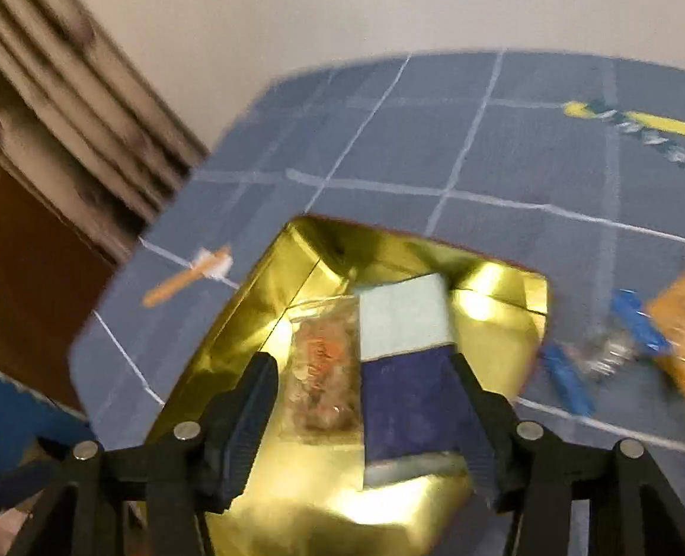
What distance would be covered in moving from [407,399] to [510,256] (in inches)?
4.30

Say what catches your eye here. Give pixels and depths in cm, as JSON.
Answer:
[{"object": "tray", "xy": [317, 533], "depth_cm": 17.1}, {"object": "mint-and-navy packet", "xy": [412, 375], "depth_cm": 18.4}]

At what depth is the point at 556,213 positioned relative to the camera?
0.210 meters

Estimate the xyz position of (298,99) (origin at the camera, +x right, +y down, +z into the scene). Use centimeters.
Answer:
(-6.5, -25.7, 47.9)

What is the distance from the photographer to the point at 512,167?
24.5 cm

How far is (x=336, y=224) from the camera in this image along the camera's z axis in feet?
0.748

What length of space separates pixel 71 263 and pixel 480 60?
3.534 feet

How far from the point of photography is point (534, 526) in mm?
47

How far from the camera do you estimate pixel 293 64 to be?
0.534m

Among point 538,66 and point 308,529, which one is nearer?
point 308,529

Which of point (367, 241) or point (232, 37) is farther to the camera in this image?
point (232, 37)

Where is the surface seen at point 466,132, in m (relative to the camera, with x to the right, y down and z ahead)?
(0.108, -0.126, 0.288)

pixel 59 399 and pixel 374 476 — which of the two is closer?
pixel 374 476

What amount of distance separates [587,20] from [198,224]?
0.499 m

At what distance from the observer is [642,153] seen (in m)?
0.194

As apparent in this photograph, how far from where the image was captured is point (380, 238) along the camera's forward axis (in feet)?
0.708

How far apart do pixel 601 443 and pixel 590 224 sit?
136 mm

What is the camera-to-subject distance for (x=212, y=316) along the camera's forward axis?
0.302 m
